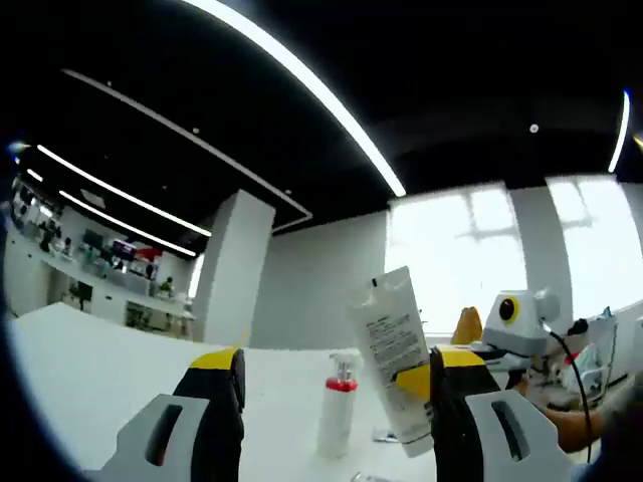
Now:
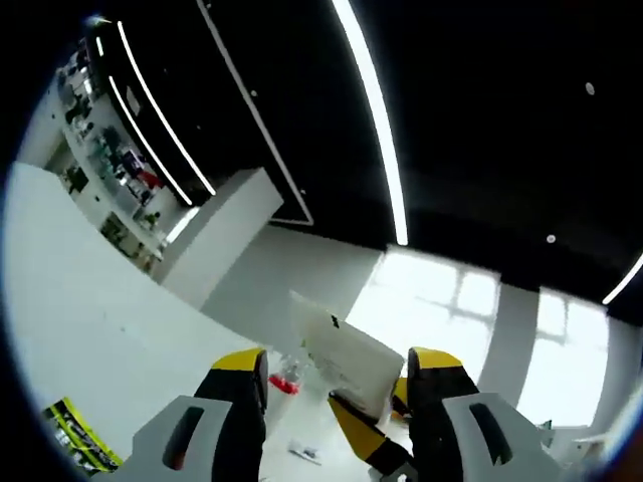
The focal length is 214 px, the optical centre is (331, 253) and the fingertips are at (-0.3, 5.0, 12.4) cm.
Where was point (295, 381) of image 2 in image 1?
[350, 377]
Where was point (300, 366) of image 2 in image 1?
[351, 360]
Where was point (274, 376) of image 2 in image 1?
[329, 380]
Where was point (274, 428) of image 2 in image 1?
[350, 424]
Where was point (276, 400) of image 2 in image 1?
[340, 400]
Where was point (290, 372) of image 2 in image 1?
[341, 370]
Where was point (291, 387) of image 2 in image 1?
[349, 384]
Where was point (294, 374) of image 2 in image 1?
[346, 371]
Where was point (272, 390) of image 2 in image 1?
[331, 393]
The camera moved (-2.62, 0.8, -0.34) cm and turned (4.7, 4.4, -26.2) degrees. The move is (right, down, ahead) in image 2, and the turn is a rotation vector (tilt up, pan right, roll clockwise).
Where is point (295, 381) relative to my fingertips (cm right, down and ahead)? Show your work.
Same point in image 1: (350, 377)
Lens distortion: large, but it has little effect on this depth
With the camera's turn undone = (350, 377) rotated by (-4.7, -4.4, 26.2) degrees = (271, 394)
Disparity in x = 271 - 295 = -24 px
Pixels from centre = 271 - 331 = -60 px
Depth = (focal length × move right - pixels from centre × move ahead) / disparity = (214 × (-2.62) - (-60) × (-0.34)) / (-24) = (-560.68 - 20.4) / (-24) = -581.08 / (-24) = 24.2 cm
Right of the camera ≈ -4.7 cm
Down from the camera ≈ 16.8 cm
Offset = (right, down, depth) - fingertips = (-4.7, 16.8, 24.2) - (-0.3, 5.0, 12.4) = (-4.4, 11.8, 11.8) cm
Between the fingers? no
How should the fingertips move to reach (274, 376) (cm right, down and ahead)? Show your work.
Same point in image 1: (329, 380)
Lens distortion: large, but it has little effect on this depth
With the camera's turn undone = (329, 380) rotated by (-4.7, -4.4, 26.2) degrees = (249, 387)
Disparity in x = 249 - 274 = -25 px
Pixels from centre = 249 - 331 = -82 px
Depth = (focal length × move right - pixels from centre × move ahead) / disparity = (214 × (-2.62) - (-82) × (-0.34)) / (-25) = (-560.68 - 27.88) / (-25) = -588.56 / (-25) = 23.5 cm
Right of the camera ≈ -7.4 cm
Down from the camera ≈ 15.7 cm
Offset = (right, down, depth) - fingertips = (-7.4, 15.7, 23.5) - (-0.3, 5.0, 12.4) = (-7.1, 10.7, 11.1) cm
Between the fingers? no
